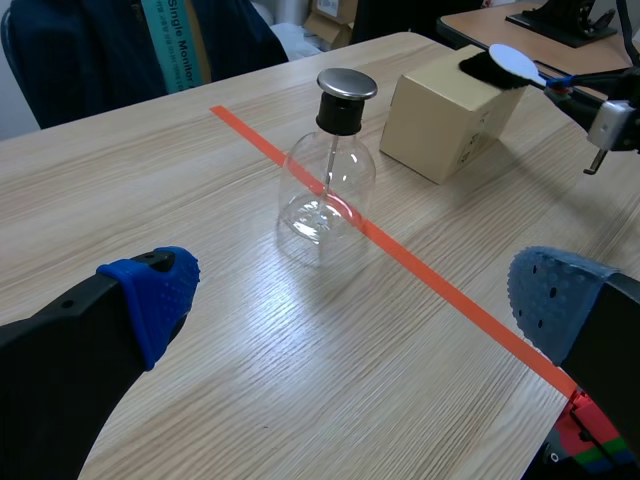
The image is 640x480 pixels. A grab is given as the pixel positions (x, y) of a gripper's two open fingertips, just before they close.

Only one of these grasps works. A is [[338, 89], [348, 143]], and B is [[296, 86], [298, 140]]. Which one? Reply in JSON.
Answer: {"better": "A", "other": "slips"}

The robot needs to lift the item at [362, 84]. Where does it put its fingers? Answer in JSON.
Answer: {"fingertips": [[297, 119], [387, 117]]}

